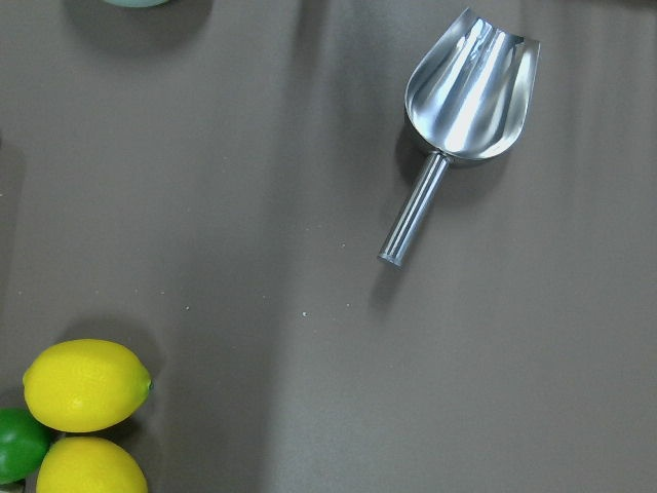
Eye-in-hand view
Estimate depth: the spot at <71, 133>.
41.3 cm.

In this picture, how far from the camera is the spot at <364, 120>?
41.5 cm.

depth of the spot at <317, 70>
41.9 cm.

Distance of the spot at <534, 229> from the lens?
40.6 cm.

